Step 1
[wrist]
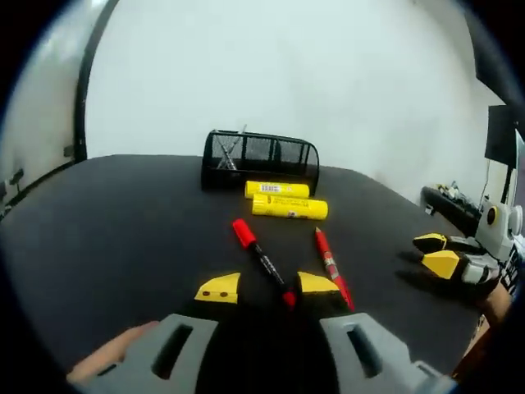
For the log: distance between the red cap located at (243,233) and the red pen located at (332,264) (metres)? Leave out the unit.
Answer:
0.102
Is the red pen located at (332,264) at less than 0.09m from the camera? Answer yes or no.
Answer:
no
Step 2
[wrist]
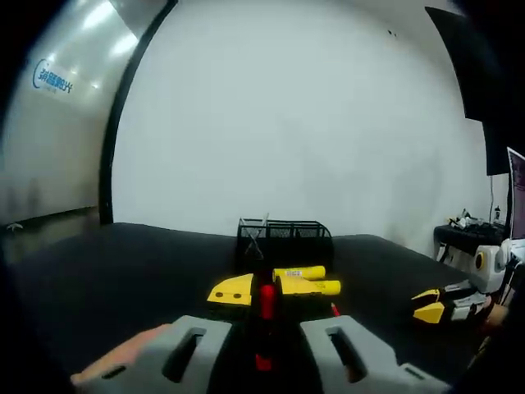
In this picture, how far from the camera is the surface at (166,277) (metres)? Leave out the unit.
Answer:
0.287
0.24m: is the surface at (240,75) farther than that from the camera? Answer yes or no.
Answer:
yes
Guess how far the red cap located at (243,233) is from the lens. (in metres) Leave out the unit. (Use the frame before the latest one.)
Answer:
0.193
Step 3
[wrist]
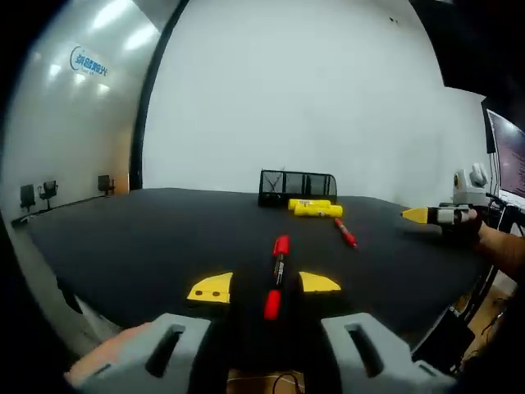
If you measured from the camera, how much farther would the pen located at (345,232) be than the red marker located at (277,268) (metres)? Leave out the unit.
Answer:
0.101
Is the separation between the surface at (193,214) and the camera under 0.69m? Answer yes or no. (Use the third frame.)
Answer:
yes
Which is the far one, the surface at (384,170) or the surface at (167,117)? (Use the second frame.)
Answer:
surface at (384,170)
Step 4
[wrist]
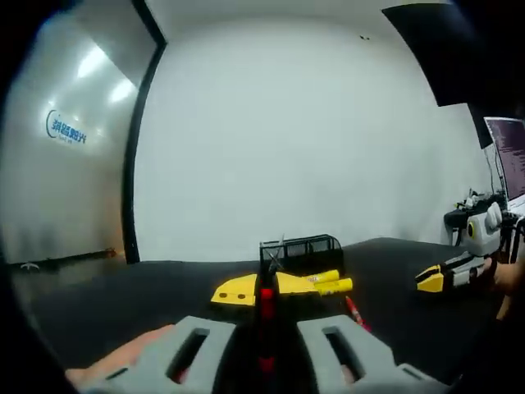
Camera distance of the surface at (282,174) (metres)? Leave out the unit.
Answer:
0.732
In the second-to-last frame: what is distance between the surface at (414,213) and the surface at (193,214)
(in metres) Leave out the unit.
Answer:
0.419
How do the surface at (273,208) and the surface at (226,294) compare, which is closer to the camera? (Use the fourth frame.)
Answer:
surface at (226,294)
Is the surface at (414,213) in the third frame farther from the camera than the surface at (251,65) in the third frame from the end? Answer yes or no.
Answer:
no
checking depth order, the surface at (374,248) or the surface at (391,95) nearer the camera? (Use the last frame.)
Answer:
surface at (374,248)
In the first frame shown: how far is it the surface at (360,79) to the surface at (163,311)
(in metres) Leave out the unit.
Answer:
0.835
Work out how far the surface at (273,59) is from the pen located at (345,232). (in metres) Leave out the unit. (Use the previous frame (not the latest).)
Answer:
0.851
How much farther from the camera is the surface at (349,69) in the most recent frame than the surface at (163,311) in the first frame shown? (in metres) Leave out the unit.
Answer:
0.709
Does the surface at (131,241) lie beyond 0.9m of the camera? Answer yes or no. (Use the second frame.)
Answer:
no
